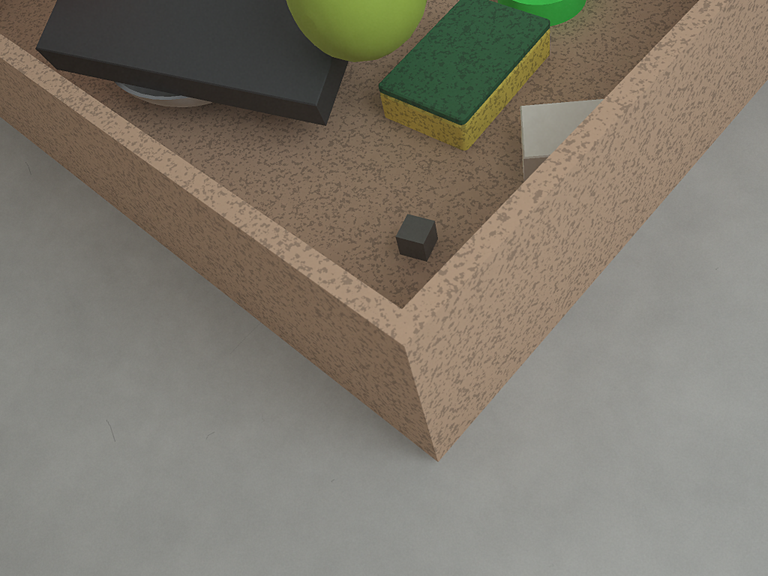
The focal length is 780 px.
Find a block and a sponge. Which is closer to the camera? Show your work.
Block: at (417, 237), depth ≈ 44.7 cm
Sponge: at (465, 70), depth ≈ 49.9 cm
Depths: 44.7 < 49.9
Closer to the camera: block
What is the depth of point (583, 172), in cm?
34.0
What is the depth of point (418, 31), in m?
0.574
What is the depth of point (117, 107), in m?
0.582
